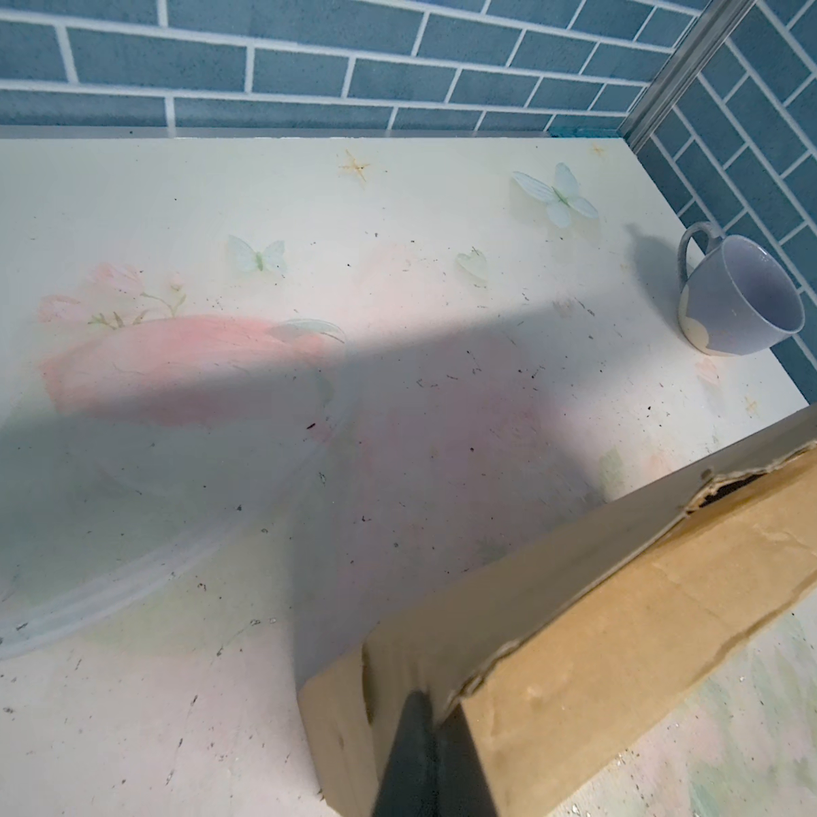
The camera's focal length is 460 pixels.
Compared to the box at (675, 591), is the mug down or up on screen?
up
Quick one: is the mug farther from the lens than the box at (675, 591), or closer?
farther
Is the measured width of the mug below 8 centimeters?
no
